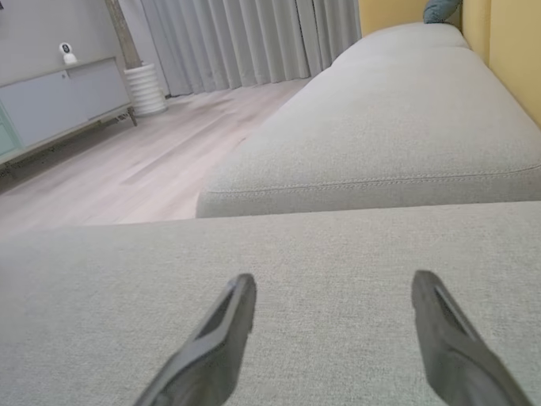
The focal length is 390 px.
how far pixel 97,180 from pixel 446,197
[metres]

About 1.939 m.

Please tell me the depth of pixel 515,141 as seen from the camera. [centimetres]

About 51.2 cm.

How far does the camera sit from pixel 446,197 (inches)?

About 19.2 in.

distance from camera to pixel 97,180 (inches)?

About 82.6 in.

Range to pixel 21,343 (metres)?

About 0.291 m.

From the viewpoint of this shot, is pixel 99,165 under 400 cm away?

Yep.

